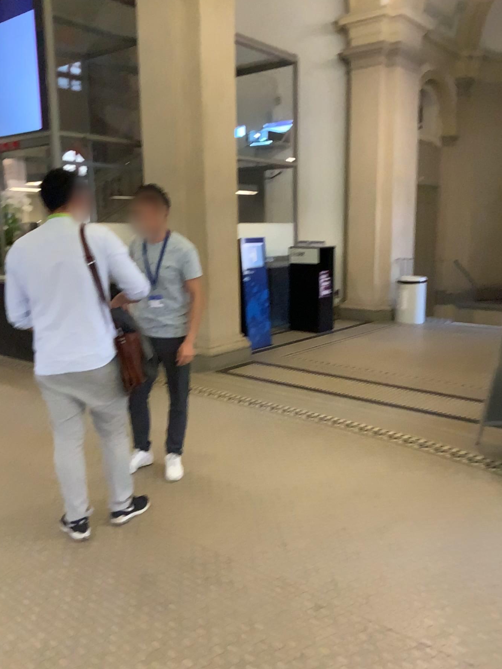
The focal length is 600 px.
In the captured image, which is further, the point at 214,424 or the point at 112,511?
the point at 214,424

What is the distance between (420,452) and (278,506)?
1.24m

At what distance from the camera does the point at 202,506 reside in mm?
3342

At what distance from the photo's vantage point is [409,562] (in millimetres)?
2753

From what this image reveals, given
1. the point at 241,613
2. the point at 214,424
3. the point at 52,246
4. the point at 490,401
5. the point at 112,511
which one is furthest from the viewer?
the point at 214,424

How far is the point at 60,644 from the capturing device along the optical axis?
225 cm

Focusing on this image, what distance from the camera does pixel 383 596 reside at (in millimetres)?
2507

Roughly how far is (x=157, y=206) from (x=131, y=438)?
1579 millimetres

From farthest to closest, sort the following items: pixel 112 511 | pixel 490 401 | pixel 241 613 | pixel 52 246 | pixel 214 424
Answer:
pixel 214 424
pixel 490 401
pixel 112 511
pixel 52 246
pixel 241 613

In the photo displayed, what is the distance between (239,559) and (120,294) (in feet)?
4.50

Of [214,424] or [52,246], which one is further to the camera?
[214,424]

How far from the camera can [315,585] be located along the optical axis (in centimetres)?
259

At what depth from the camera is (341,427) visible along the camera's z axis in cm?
455

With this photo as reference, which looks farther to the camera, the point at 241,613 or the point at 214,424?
the point at 214,424

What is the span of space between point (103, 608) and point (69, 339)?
116cm

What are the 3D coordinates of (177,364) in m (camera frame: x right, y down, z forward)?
(-0.44, 0.18, 3.61)

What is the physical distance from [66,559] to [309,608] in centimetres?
117

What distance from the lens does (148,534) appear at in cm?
303

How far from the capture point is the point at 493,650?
86.0 inches

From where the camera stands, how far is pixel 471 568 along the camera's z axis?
8.86 ft

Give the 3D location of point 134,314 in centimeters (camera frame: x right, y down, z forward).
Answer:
(-65, -11, 336)

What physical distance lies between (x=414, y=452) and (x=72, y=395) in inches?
92.6

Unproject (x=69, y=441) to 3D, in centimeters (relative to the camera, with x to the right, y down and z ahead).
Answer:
(-89, 53, 297)
